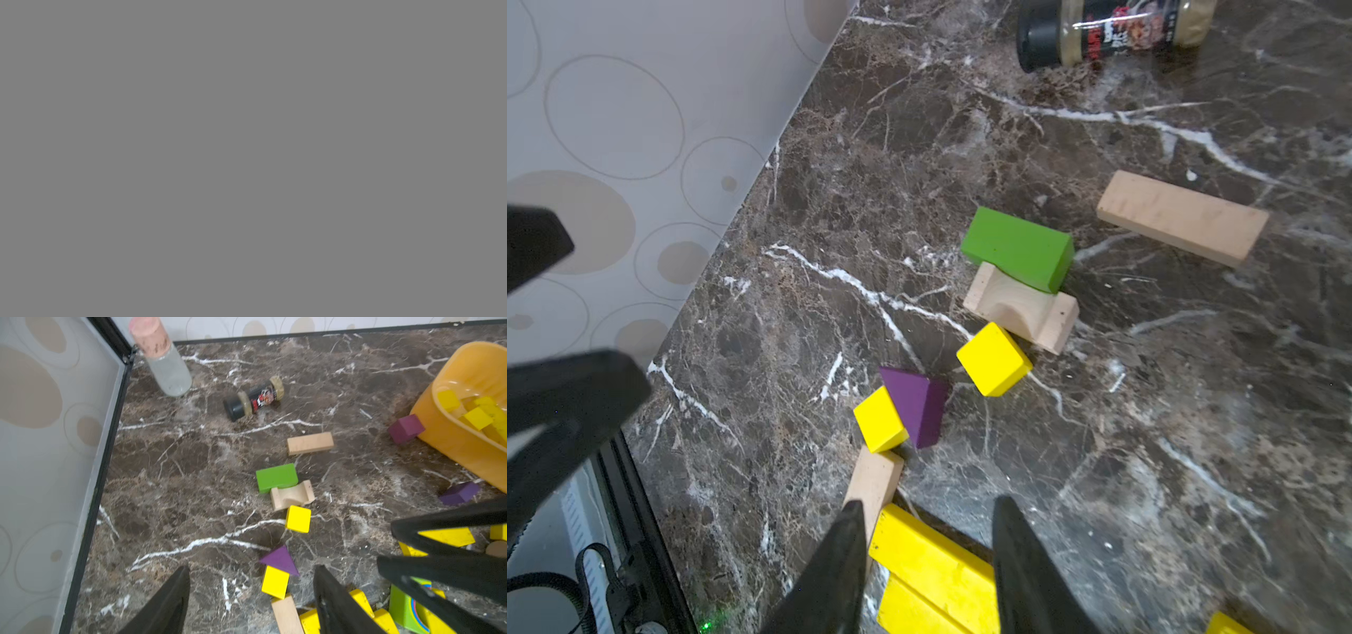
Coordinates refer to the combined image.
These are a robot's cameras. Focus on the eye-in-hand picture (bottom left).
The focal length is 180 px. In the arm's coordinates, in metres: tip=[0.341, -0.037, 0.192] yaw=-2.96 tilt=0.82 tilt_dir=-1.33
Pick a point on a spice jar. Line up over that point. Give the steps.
Spice jar: at (254, 397)
Where the gripper would land: (258, 554)
Gap right in the picture ≈ -0.004 m
Gap up in the picture ≈ 0.236 m
Picture right, in the arm's axes = (cos(yaw), sin(yaw)) = (cos(-2.96), sin(-2.96)) = (-0.984, -0.181)
Picture up, in the arm's axes = (-sin(yaw), cos(yaw)) = (0.181, -0.984)
Move = gap right * picture right + gap up * picture up = -0.004 * (-0.984, -0.181) + 0.236 * (0.181, -0.984) = (0.047, -0.231) m
Goal = tip + move = (0.341, -0.037) + (0.047, -0.231) = (0.388, -0.268) m
Length of the move = sqrt(0.047^2 + (-0.231)^2) = 0.236 m
Lined up already (within 0.02 m)? 0.236 >= 0.02, so no
